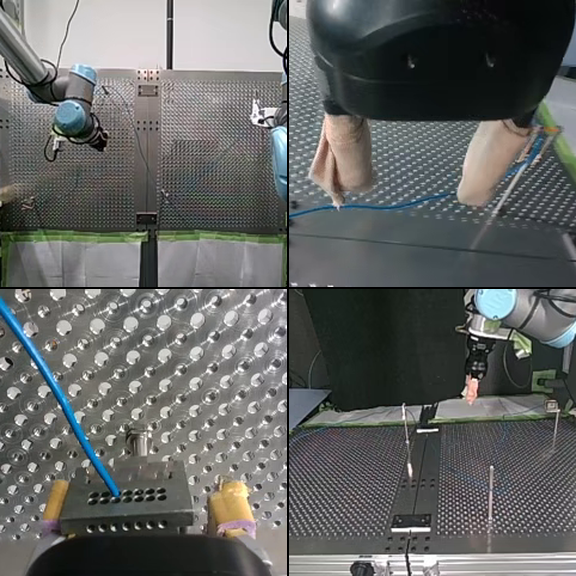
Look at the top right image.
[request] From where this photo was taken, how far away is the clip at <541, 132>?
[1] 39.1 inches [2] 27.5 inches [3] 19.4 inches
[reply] [3]
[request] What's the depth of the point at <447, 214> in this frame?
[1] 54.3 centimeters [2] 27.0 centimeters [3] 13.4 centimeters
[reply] [1]
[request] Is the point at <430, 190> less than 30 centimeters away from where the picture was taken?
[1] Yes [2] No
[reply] [2]
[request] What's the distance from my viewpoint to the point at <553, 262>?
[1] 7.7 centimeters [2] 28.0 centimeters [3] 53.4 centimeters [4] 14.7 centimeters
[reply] [3]
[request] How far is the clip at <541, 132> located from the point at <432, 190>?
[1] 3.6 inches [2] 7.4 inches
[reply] [2]
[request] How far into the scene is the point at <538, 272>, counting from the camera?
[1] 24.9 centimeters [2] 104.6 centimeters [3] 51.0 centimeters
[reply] [3]
